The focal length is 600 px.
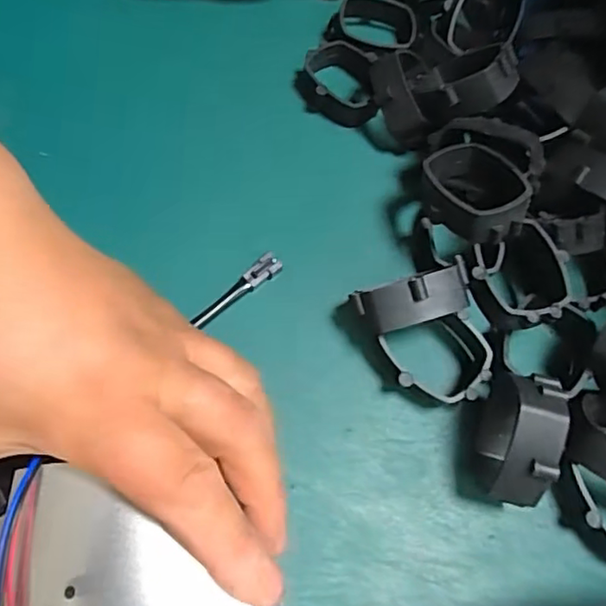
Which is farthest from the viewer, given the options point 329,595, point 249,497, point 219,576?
point 329,595

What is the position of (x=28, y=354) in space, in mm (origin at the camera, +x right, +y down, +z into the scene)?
(-83, 15, 181)

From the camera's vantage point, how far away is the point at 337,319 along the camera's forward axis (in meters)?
0.280

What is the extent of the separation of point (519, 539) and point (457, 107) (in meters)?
0.189

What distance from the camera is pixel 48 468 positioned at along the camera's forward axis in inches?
7.94

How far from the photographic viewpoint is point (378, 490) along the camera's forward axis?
0.833 ft

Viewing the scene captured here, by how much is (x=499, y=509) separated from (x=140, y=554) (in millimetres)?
145

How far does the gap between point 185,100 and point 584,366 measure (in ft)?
0.983

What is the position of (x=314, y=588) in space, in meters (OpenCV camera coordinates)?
(0.004, 0.106, 0.239)

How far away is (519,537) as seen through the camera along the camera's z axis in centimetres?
25.4

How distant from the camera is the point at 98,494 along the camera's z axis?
199 millimetres

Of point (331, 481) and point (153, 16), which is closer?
point (331, 481)

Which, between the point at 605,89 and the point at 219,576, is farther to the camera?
the point at 605,89

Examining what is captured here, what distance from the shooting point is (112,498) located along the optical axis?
198 mm

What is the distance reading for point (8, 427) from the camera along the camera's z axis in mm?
183

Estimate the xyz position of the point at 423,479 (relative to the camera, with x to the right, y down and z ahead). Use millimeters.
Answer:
(49, 71, 258)

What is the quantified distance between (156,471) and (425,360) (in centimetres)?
14.0

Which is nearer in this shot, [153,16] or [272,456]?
[272,456]

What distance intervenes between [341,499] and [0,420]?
0.439ft

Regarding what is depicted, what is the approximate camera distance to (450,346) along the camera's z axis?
0.282 metres

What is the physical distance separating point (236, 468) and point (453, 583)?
0.103m

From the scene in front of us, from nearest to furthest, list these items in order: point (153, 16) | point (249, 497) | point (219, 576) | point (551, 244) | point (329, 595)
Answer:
1. point (219, 576)
2. point (249, 497)
3. point (329, 595)
4. point (551, 244)
5. point (153, 16)

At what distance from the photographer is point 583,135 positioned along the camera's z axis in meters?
0.278
